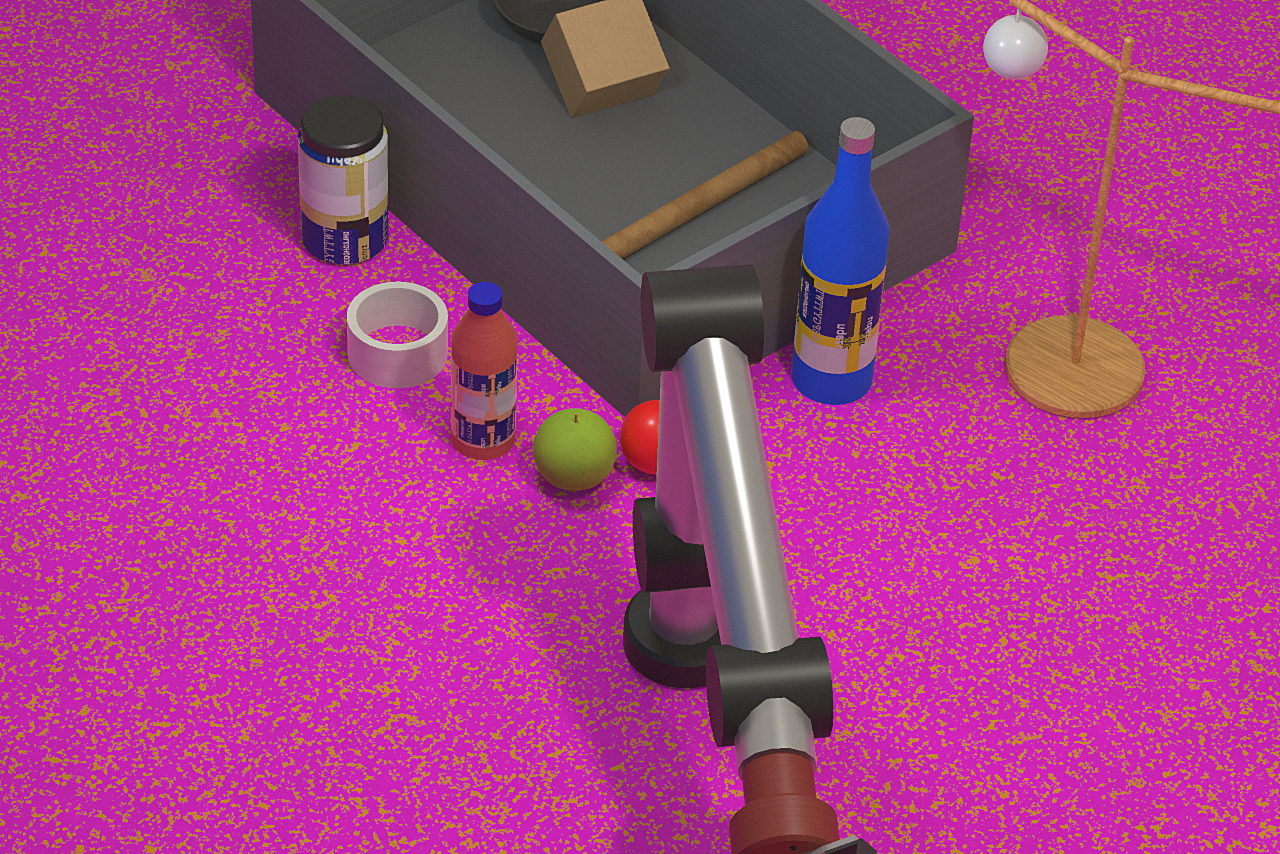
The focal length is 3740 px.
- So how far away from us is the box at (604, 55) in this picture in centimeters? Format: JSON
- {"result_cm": 368}
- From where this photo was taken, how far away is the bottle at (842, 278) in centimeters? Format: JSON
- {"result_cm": 334}
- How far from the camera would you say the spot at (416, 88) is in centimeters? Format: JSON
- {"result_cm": 349}
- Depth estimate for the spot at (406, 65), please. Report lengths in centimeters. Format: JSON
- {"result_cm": 378}
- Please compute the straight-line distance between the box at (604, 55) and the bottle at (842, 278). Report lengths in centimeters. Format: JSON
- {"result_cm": 46}
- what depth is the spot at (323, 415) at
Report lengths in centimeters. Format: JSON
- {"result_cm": 342}
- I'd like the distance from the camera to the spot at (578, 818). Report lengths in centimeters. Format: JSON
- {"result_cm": 309}
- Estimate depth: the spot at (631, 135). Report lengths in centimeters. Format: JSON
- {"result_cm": 371}
